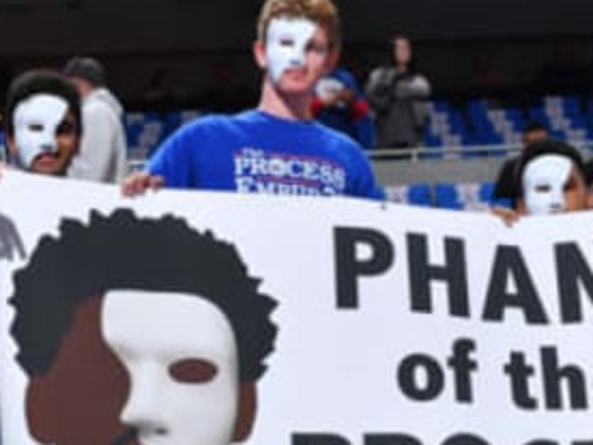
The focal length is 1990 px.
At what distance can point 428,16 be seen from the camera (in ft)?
71.3

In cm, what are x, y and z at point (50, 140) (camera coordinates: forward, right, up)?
(454, -56, 19)

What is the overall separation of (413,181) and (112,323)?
12220 mm

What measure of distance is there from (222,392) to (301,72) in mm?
983

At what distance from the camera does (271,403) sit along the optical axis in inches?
153

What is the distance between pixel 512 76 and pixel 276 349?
18884 millimetres

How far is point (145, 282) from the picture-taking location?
3.93m

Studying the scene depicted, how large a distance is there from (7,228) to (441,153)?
13.6 m

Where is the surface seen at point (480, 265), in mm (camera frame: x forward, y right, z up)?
(4047, 374, -87)

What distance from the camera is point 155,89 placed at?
21261 millimetres

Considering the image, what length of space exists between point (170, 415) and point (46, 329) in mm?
300

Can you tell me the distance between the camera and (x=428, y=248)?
4.05 m

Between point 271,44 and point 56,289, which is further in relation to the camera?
point 271,44

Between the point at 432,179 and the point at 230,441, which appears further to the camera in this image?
the point at 432,179

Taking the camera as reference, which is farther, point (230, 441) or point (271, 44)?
point (271, 44)

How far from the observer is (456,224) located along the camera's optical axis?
409cm

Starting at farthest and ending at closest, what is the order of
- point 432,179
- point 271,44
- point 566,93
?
point 566,93 > point 432,179 > point 271,44

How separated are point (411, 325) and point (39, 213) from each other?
77 cm

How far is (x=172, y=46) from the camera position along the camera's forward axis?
73.5ft

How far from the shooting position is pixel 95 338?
3.86 m

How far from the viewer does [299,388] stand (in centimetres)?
390

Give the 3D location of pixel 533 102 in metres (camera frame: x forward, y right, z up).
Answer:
(19.51, 2.32, 1.17)

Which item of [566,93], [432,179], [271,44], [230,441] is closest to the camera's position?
[230,441]
